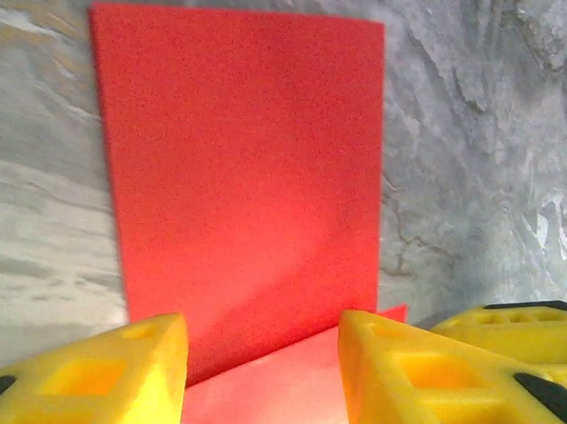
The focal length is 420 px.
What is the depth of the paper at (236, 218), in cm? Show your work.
Actual span: about 10.3 cm
Edge pixels: (236, 12), (236, 365)
Span in the image = 365 - 12 = 353 px
Distance = focal length * actual span / span in the image = 420 * 10.3 / 353 = 12.3 cm
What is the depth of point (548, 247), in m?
0.313
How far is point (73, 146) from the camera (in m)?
0.089
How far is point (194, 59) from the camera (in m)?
0.104
